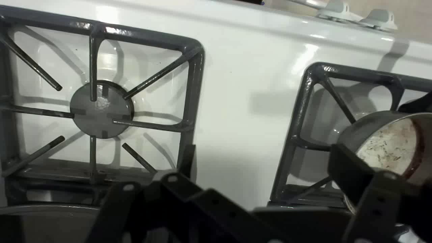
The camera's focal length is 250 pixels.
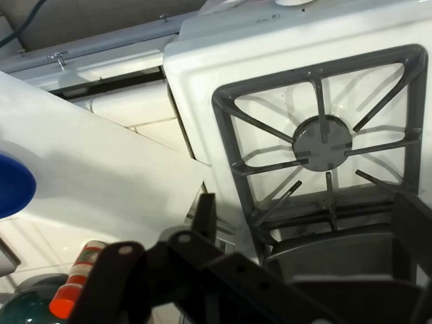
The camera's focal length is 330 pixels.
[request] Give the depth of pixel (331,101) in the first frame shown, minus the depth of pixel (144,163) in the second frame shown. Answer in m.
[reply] -0.083 m.
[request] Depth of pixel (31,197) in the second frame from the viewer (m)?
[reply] Approx. 0.417 m.
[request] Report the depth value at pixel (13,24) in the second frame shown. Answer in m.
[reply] Approx. 1.334 m.
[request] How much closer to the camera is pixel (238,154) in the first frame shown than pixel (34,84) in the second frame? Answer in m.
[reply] 0.108 m.
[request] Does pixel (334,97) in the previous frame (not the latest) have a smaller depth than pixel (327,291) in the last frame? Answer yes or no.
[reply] No.
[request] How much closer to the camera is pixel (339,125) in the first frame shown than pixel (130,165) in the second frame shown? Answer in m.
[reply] 0.067 m.
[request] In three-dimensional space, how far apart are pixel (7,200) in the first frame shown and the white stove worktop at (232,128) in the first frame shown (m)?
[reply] Approx. 0.365 m.
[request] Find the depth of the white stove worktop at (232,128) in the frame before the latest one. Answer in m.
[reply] Approx. 0.380 m.
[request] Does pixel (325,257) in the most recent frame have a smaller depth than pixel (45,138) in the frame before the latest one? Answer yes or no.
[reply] No.
